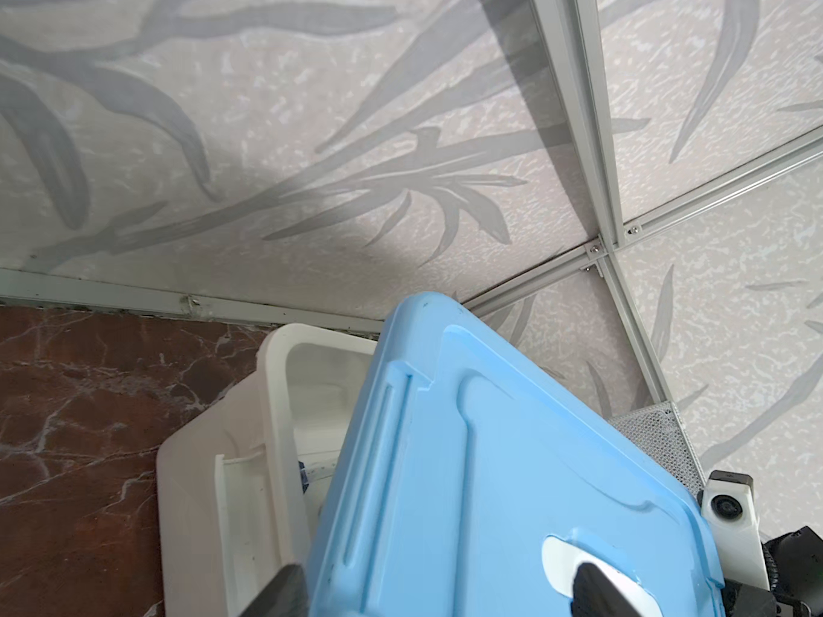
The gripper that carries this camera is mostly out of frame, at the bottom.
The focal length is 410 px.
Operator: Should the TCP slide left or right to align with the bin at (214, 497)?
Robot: left
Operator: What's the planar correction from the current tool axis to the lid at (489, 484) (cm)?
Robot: right: 2.5 centimetres, down: 4.7 centimetres
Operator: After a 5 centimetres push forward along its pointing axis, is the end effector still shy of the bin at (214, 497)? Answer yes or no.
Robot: yes
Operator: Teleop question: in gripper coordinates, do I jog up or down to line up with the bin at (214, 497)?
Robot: down
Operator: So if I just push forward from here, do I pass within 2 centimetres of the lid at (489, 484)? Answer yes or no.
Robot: no
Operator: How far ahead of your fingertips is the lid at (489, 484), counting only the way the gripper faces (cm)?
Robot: approximately 8.2 centimetres
